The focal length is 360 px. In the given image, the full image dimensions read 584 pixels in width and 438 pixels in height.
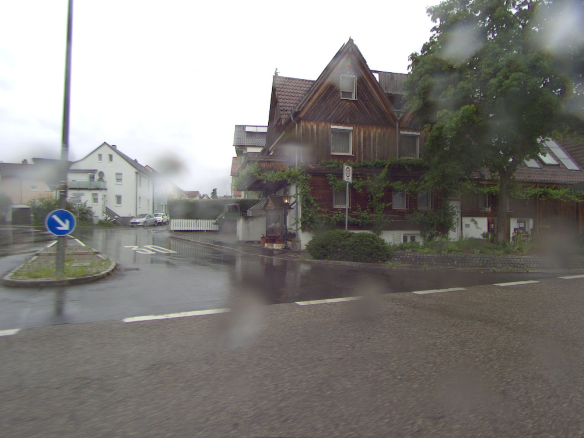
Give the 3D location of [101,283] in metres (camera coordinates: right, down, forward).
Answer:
(-4.47, 1.44, 8.29)

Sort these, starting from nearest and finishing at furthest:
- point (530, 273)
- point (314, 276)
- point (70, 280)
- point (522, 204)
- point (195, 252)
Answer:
point (70, 280) < point (530, 273) < point (314, 276) < point (522, 204) < point (195, 252)

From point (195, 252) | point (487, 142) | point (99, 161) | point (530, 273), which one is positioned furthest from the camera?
point (99, 161)

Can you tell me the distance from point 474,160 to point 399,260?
263 inches

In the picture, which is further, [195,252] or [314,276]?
[195,252]

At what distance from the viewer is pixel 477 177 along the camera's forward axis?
19.4 metres

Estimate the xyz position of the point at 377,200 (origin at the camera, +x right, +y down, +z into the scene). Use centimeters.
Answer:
(420, -86, 1777)

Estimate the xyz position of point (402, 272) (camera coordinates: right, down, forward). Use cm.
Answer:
(378, 177, 1248)

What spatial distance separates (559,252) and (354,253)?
24.2 feet

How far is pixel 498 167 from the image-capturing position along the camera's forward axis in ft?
48.2

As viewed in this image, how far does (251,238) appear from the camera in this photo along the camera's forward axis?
62.6 ft

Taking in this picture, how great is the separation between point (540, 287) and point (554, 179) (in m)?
15.0

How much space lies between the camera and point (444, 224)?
61.3 ft

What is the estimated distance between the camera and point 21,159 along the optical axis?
61.1 metres

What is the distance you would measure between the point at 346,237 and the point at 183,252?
18.1 meters

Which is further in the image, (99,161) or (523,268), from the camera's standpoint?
(99,161)

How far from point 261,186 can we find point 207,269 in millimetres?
8681

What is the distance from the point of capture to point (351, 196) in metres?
17.7

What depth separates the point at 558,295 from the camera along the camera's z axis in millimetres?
7886

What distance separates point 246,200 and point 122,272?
2034 cm

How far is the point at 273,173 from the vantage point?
17224 millimetres

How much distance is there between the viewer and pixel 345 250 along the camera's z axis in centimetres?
1293
